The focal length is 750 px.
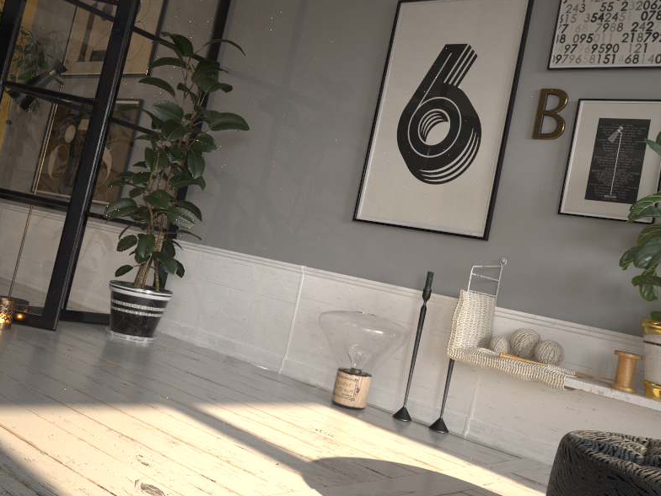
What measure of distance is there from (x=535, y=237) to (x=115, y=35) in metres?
2.42

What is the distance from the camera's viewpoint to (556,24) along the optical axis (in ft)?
11.1

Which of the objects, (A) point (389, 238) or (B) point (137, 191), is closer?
(A) point (389, 238)

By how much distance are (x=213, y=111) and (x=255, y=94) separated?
0.86m

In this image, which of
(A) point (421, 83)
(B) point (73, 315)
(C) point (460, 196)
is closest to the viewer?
(C) point (460, 196)

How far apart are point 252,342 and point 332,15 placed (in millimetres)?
1969

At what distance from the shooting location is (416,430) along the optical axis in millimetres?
3280

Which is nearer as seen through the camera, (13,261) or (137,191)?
(13,261)

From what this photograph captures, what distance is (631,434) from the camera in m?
2.94

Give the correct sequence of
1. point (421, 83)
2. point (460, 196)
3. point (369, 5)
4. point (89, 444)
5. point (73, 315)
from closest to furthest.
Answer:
point (89, 444)
point (460, 196)
point (421, 83)
point (369, 5)
point (73, 315)

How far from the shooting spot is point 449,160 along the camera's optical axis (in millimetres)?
3649

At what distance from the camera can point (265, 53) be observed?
15.4ft

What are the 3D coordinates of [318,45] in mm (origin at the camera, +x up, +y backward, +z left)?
(1202, -4393, 73)

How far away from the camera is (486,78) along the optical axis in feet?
11.8

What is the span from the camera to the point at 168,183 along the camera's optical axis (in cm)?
438

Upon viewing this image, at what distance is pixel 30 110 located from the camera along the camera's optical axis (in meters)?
3.94

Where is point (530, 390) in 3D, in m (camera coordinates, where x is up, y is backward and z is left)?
(-0.62, -3.23, -0.87)

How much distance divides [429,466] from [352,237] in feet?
5.18

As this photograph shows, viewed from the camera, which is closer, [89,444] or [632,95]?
[89,444]

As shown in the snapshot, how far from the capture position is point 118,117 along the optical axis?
4.52 meters

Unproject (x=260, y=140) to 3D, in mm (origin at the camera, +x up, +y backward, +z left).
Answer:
(662, -4581, 427)

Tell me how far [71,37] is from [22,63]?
0.29 metres

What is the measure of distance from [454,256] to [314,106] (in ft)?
4.42
